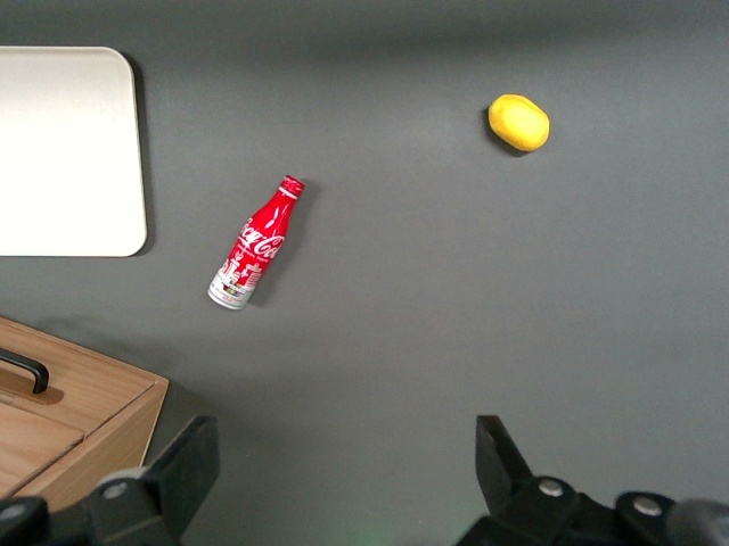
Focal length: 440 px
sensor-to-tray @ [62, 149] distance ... 23.0 inches
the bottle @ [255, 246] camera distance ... 21.4 inches
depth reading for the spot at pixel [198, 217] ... 23.6 inches
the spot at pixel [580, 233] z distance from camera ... 23.6 inches
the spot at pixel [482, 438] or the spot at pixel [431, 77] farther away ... the spot at pixel [431, 77]
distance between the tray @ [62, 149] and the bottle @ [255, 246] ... 12.0 inches
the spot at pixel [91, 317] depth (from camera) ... 24.4 inches
